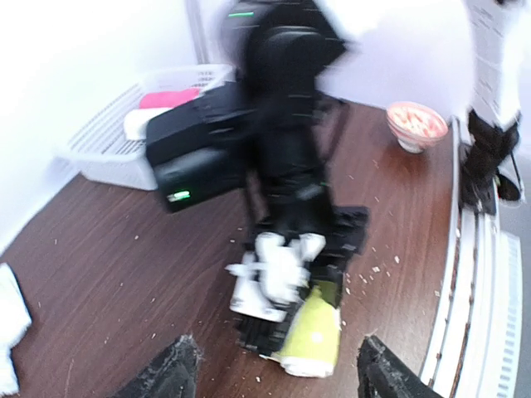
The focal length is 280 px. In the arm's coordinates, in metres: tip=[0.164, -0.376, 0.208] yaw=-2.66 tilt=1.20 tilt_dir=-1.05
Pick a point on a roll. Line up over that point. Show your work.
Roll: pixel (316, 335)
Going straight down, the gripper lands: below the image
Gap right in the image ≈ 0.022 m
Gap up in the image ≈ 0.053 m
Image right, in the arm's axes = (cos(yaw), sin(yaw)) = (cos(-2.66), sin(-2.66)) = (-0.886, -0.463)
Image up, in the arm's axes = (-sin(yaw), cos(yaw)) = (0.463, -0.886)
Move = gap right × image right + gap up × image up = 0.022 × (-0.886, -0.463) + 0.053 × (0.463, -0.886) = (0.005, -0.057) m
New position = tip + move = (0.164, -0.376) + (0.005, -0.057) = (0.169, -0.433) m
Distance to move = √(0.005² + (-0.057)²) = 0.057 m
Already lined up (within 0.02 m)? 0.057 ≥ 0.02, so no
